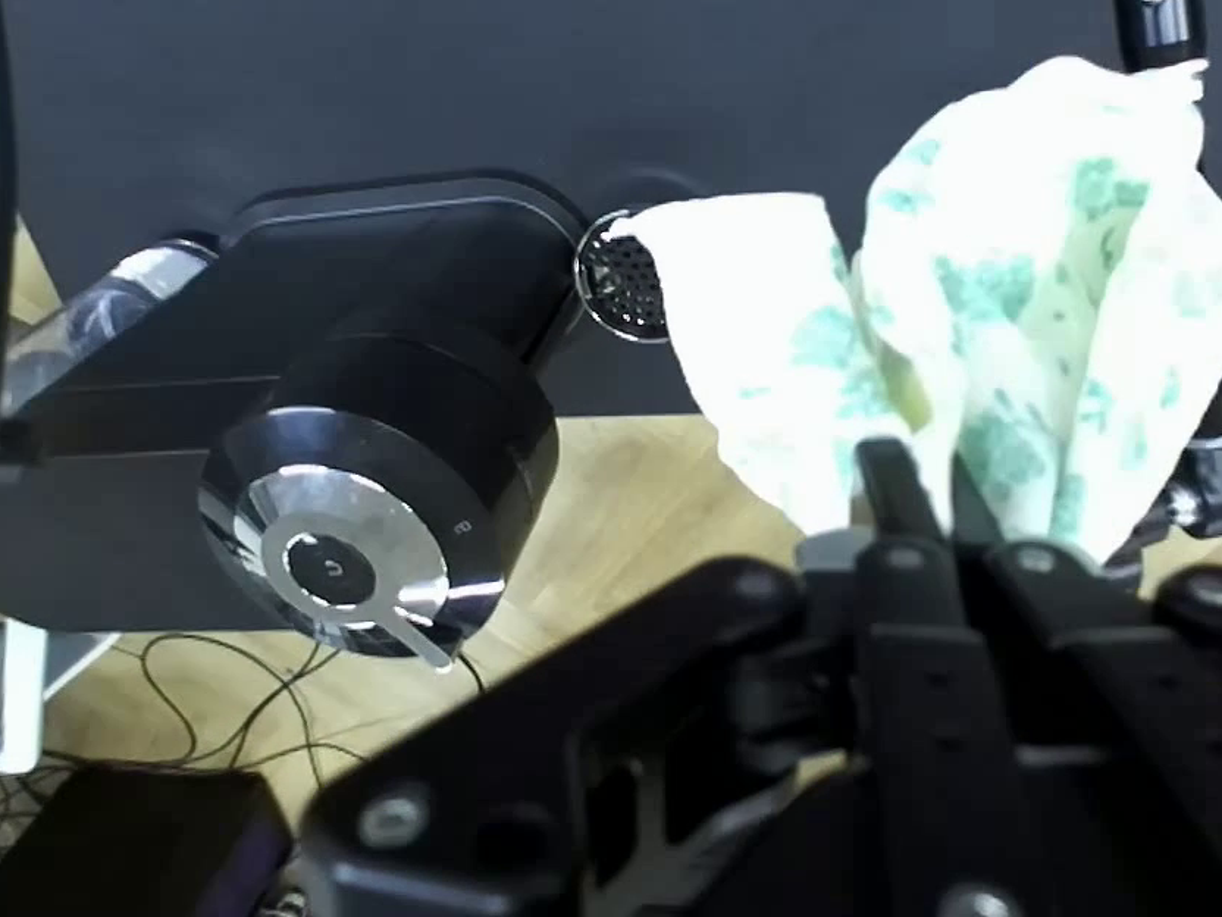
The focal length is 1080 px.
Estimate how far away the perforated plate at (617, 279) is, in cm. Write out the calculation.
Real span: about 8.2 cm
Edge pixels: (597, 222), (637, 342)
Apparent span = sqrt((637 - 597)^2 + (342 - 222)^2) = 126 px
Depth = focal length * real span / apparent span = 1080 * 8.2 / 126 = 70.3 cm
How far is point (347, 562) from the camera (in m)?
0.457
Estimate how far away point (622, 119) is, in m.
0.664
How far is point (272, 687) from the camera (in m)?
1.599
